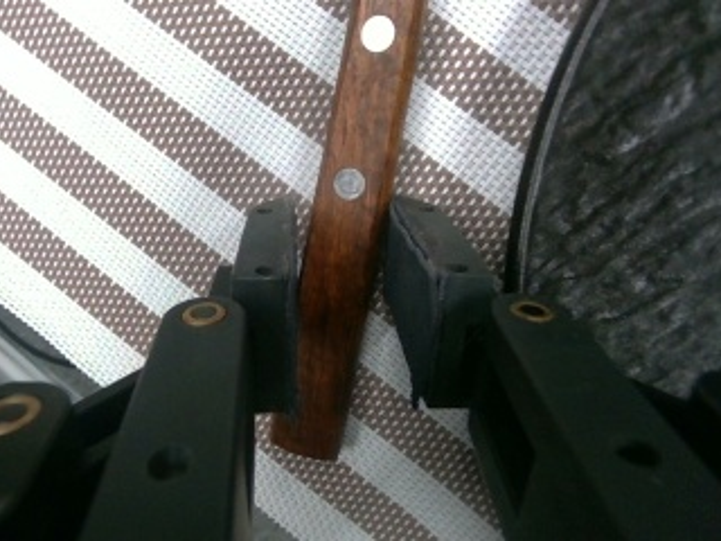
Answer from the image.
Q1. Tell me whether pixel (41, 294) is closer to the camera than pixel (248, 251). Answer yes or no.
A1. No.

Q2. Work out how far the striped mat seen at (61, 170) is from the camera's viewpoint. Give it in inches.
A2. It's 4.4 inches away.

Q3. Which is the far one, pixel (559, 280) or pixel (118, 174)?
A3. My answer is pixel (118, 174).

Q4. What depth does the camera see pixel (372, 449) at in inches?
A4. I'd estimate 4.6 inches.

